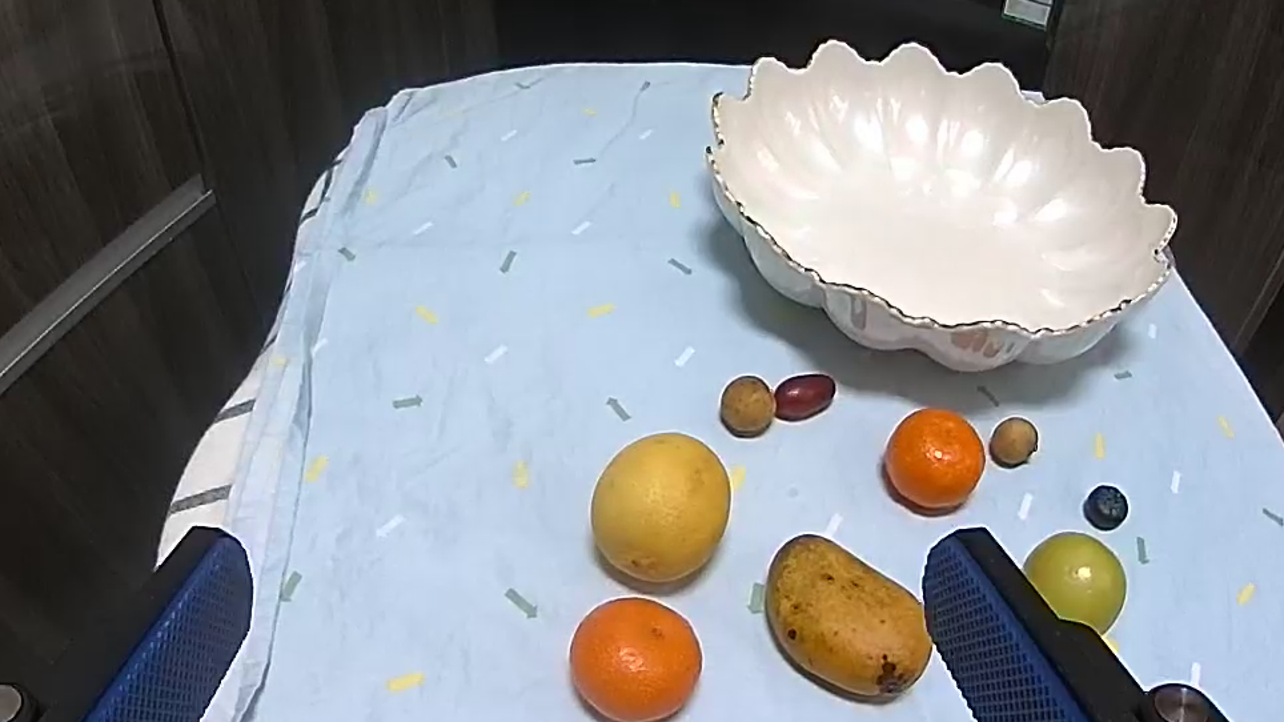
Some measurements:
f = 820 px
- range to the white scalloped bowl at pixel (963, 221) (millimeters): 486
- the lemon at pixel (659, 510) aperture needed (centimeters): 5.0
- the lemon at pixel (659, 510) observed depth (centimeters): 29.3
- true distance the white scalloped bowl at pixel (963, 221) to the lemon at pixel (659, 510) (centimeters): 31.6
